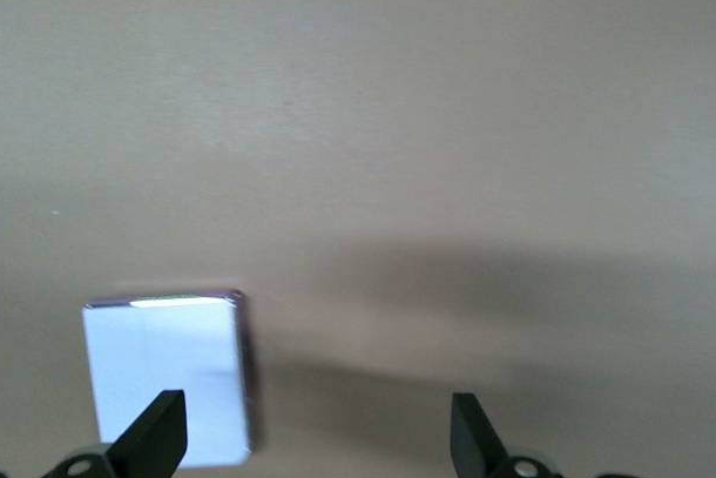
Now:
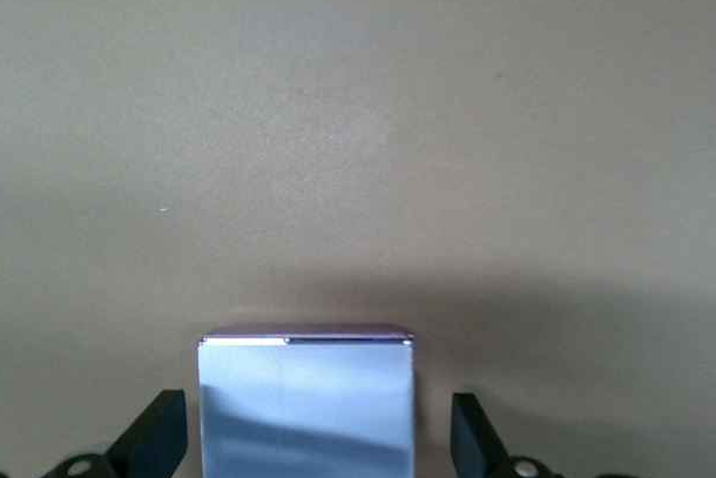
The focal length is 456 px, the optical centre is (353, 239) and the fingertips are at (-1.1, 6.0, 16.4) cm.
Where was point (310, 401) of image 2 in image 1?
[166, 355]
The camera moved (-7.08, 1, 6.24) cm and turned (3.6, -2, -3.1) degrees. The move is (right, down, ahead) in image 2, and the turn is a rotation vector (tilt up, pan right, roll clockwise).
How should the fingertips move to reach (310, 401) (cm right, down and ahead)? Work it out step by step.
In image 1: (166, 355)
Lens distortion: small
Without the rotation = (166, 355) rotated by (-3.6, 2, 3.1) degrees = (175, 374)
Shift in x = 175 - 310 = -135 px
Pixels from centre = 175 - 353 = -178 px
Depth = (focal length * move right - pixels from centre * move ahead) / shift = (456 * (-7.08) - (-178) * 6.24) / (-135) = (-3228.48 - (-1110.72)) / (-135) = -2117.76 / (-135) = 15.7 cm
Right of the camera = (x - centre x) * depth / focal length = (310 - 353) * 15.7 / 456 = -1.5 cm
Down from the camera = (y - centre y) * depth / focal length = (401 - 239) * 15.7 / 456 = 5.6 cm
Offset = (right, down, depth) - fingertips = (-1.5, 5.6, 15.7) - (-1.1, 6.0, 16.4) = (-0.4, -0.4, -0.7) cm
Would the fingertips close on that exact spot? yes
